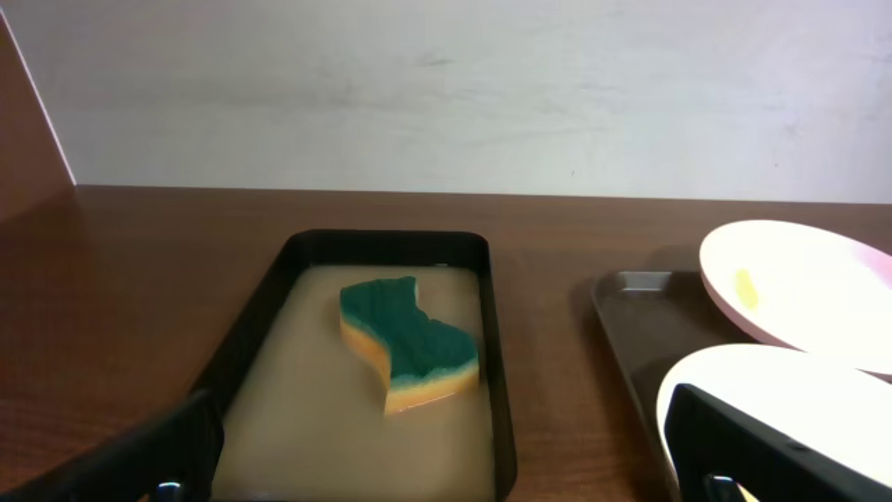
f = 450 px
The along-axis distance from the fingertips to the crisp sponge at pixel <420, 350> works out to 0.182 meters.
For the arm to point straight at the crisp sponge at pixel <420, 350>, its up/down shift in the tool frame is 0.128 meters down.
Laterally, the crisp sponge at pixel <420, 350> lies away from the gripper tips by 0.018 meters to the left.
